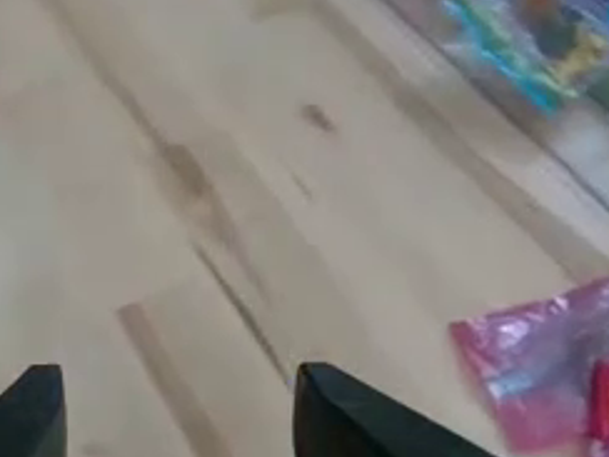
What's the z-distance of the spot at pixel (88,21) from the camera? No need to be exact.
The spot at pixel (88,21) sits about 42 cm away.
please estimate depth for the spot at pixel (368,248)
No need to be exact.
About 35 cm from the camera.
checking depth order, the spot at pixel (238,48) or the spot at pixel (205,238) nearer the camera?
Looks like the spot at pixel (205,238).
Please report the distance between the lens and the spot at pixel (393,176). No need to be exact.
It's roughly 37 cm from the lens.
